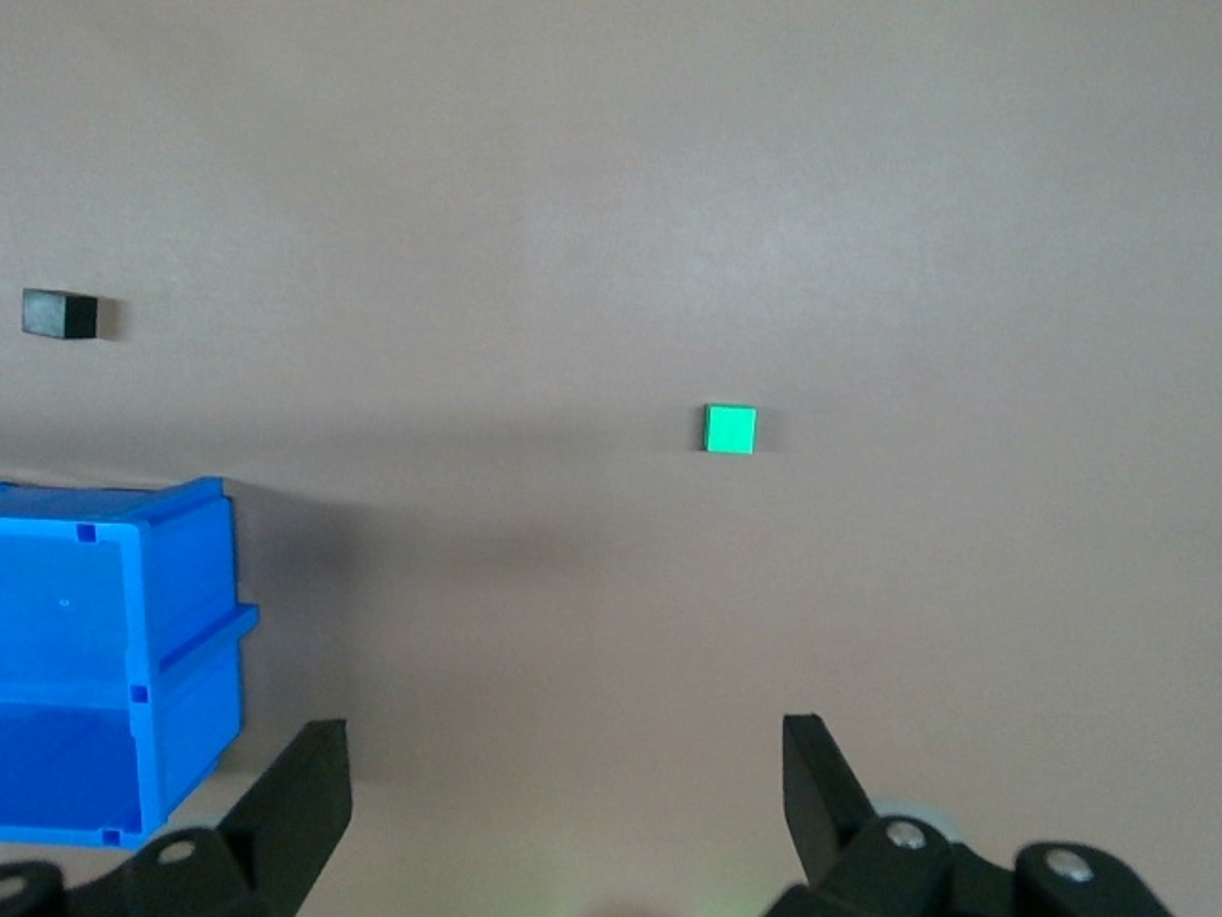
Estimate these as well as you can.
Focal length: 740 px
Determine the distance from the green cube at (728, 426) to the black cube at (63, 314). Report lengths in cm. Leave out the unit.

54.2

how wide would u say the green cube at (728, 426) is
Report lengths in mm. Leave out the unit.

39

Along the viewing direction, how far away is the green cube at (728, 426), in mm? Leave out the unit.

582

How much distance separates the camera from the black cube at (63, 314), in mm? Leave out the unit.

591

